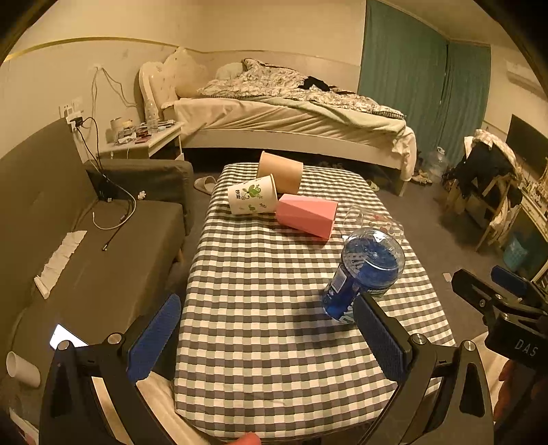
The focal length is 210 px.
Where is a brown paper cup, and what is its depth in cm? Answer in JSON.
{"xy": [281, 169], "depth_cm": 39.1}
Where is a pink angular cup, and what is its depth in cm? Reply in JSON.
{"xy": [307, 214], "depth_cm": 32.3}
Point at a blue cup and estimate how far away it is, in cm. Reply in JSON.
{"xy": [363, 270], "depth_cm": 18.5}
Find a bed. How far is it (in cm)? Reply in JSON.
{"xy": [291, 116], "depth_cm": 123.1}
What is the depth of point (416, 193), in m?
1.675
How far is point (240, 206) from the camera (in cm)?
35.0
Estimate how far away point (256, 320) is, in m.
0.236
